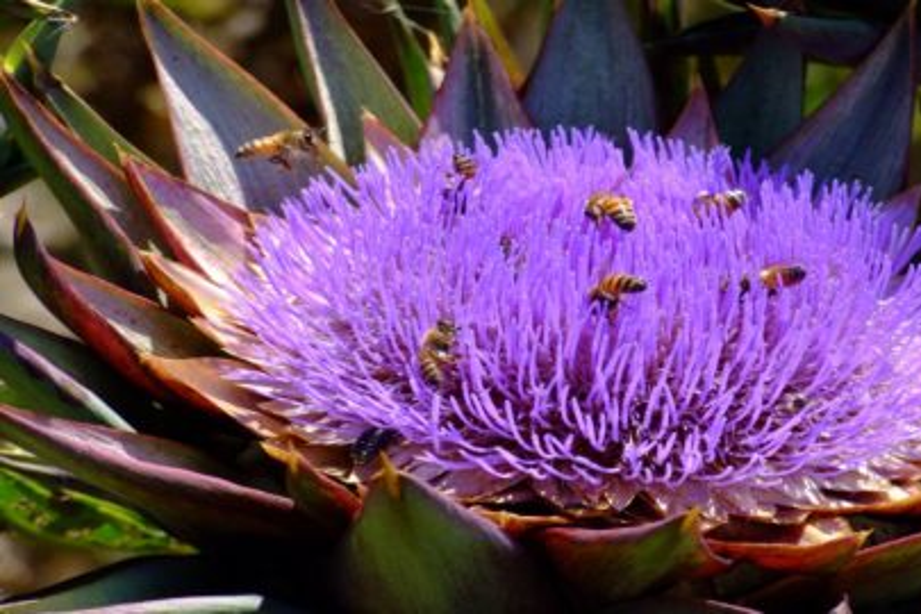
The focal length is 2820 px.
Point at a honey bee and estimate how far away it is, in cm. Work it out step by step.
Position in the image: (280, 146)
Edges: (235, 153), (317, 139)
Span in pixels = sqrt((317 - 235)^2 + (153 - 139)^2) = 83 px
Actual span ≈ 1.5 cm
Depth = focal length * actual span / span in pixels = 2820 * 1.5 / 83 = 51.0 cm
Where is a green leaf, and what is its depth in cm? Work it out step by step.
Position in the image: (105, 312)
Edges: (17, 253), (212, 353)
Span in pixels = sqrt((212 - 17)^2 + (353 - 253)^2) = 219 px
Actual span ≈ 3.6 cm
Depth = focal length * actual span / span in pixels = 2820 * 3.6 / 219 = 46.4 cm
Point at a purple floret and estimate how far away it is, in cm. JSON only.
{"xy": [628, 358], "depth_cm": 45.4}
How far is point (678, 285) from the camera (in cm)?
46.5
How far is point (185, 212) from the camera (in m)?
0.494
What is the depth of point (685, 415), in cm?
45.4
